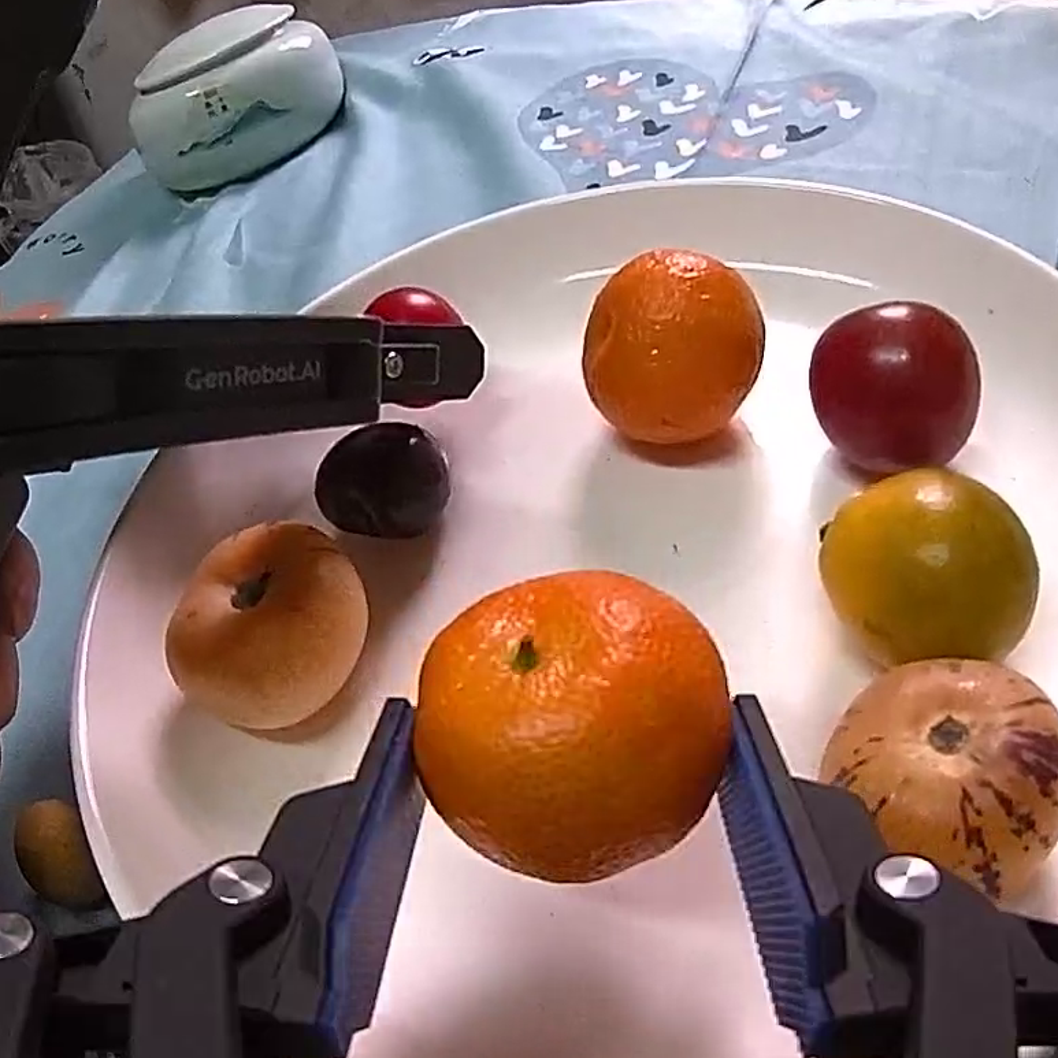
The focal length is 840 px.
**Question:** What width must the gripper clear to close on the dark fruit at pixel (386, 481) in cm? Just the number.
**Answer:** 3.2

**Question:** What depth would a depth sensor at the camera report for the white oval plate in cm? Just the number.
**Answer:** 12.0

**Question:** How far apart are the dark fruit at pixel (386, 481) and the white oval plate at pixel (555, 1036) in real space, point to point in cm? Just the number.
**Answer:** 12.5

